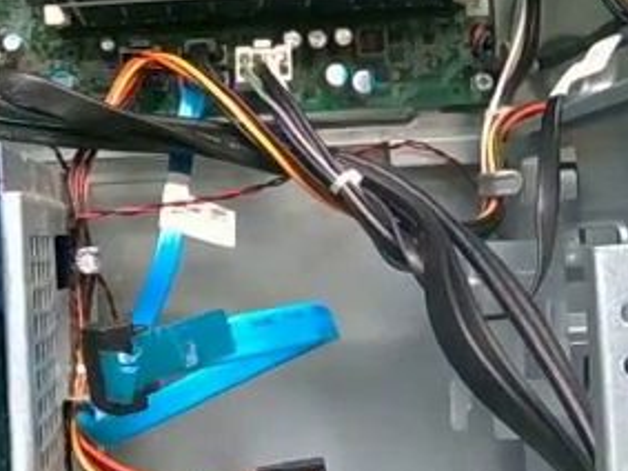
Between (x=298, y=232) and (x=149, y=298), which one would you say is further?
(x=298, y=232)

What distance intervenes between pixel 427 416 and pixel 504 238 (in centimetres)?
7.8

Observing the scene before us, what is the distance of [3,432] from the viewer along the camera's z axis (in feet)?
0.612

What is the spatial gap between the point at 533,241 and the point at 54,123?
0.484ft

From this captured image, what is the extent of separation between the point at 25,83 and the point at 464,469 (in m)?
0.214

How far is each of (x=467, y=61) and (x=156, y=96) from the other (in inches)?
4.48

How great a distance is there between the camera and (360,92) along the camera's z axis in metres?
0.313

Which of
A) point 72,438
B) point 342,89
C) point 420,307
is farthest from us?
point 420,307

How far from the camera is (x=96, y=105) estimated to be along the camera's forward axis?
0.794ft

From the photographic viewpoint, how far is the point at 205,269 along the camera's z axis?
0.331 meters

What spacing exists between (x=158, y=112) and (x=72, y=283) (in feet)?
0.229

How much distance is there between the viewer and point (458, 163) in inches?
12.90

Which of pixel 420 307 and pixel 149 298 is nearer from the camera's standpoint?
pixel 149 298

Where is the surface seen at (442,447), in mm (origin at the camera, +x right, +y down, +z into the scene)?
(46, 79, 341)

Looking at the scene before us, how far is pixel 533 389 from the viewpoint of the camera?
0.225 m

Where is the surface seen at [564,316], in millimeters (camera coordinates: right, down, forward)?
(68, 22, 261)

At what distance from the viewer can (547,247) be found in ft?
0.836

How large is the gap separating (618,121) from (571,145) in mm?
31

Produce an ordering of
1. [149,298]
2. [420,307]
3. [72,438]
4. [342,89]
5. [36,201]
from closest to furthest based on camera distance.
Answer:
[36,201] → [72,438] → [149,298] → [342,89] → [420,307]

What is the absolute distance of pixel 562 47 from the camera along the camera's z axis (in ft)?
1.108

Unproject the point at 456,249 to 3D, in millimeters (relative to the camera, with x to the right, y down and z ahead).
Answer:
(38, 4, 254)

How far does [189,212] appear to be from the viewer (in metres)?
0.268

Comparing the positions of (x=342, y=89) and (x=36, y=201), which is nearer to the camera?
(x=36, y=201)
